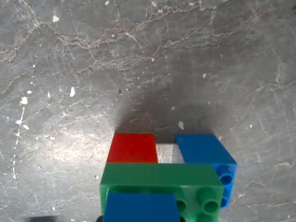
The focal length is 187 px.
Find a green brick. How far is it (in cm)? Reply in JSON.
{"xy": [159, 175], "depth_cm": 9.8}
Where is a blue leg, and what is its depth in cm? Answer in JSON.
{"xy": [202, 149], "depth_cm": 13.2}
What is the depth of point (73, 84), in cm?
13.6
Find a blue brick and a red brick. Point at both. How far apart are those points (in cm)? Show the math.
Blue brick: at (141, 208), depth: about 8.1 cm
Red brick: at (132, 147), depth: about 13.1 cm
Gap across the image: about 1.8 cm
Depth gap = 13.1 - 8.1 = 5.0 cm
Straight-line distance = sqrt(gap across the image^2 + depth gap^2) = sqrt(1.8^2 + 5.0^2) = 5.3 cm
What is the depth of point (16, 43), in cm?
12.7
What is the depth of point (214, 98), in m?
0.139
